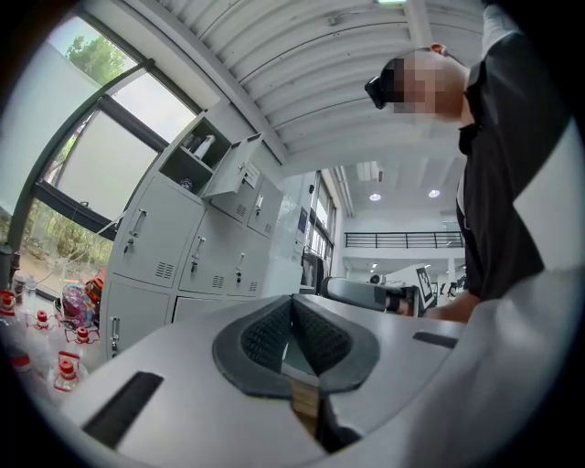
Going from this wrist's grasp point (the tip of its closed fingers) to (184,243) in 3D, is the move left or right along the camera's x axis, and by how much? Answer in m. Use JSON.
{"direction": "left", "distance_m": 0.499}

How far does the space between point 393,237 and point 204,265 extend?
7001mm

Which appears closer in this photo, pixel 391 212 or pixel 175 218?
pixel 175 218

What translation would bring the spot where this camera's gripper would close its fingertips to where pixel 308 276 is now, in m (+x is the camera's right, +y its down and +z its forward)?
(0.306, 0.771, 2.338)

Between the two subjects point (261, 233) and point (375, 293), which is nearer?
point (375, 293)

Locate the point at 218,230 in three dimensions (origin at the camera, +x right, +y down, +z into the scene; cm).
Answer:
(-39.7, -0.5, 69.5)

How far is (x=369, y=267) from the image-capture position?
19.902ft

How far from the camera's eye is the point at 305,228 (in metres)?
2.723

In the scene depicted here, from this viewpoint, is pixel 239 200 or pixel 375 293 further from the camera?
pixel 239 200

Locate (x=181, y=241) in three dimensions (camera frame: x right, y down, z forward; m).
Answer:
(-0.498, 0.046, 0.528)

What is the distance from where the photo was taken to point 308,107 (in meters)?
1.269

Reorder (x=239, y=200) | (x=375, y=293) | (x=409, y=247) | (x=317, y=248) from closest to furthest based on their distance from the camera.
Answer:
(x=375, y=293) → (x=239, y=200) → (x=317, y=248) → (x=409, y=247)

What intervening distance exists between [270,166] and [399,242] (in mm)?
6438

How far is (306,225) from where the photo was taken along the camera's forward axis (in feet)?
9.115

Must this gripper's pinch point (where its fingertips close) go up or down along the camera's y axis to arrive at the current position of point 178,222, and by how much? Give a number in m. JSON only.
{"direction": "up", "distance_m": 0.094}

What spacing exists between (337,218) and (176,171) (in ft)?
19.569

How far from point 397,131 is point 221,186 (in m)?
2.064

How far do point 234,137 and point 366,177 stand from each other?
4954 millimetres

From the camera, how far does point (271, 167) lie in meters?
1.811

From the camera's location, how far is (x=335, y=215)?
6002 mm

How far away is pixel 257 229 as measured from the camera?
955mm

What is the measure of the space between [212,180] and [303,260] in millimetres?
2210

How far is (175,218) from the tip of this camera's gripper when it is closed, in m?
0.663

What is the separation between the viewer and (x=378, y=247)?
5637mm

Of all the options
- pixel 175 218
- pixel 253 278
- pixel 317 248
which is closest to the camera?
pixel 175 218

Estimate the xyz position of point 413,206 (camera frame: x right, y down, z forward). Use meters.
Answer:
(5.469, -1.147, 4.932)

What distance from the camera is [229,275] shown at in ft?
2.472
